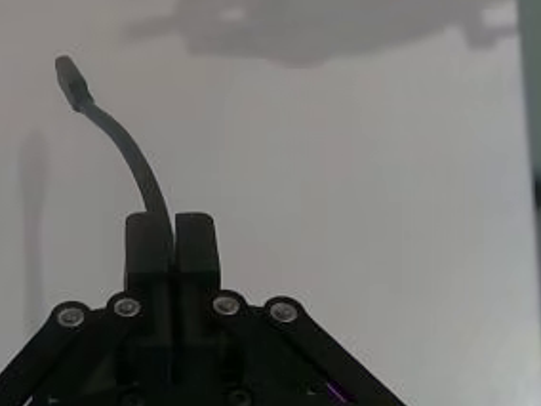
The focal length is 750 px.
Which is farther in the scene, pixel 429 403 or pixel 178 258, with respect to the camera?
pixel 429 403

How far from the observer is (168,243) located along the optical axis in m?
0.166

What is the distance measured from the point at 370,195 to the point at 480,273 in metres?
0.042

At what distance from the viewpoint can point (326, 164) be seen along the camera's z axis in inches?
10.54

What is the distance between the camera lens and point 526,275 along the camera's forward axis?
24.9 cm

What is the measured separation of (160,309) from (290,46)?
0.551 ft

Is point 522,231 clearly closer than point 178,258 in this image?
No

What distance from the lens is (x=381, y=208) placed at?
0.852 ft

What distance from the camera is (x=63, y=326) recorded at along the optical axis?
0.143 m

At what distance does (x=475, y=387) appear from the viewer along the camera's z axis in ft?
0.757

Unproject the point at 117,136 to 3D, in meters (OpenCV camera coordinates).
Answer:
(-0.055, -0.024, 0.265)

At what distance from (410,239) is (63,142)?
0.127 m

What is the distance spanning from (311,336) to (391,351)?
0.094 meters

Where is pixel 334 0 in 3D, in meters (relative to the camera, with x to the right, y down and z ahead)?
(0.025, -0.082, 0.307)

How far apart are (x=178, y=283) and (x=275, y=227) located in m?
0.099

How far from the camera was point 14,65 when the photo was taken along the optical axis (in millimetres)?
290

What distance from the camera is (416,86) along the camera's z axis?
0.285 meters

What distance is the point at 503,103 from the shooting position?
0.924 ft

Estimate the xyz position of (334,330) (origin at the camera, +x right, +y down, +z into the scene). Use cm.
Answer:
(1.9, 3.9, 23.8)

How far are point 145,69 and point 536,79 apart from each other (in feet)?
2.177
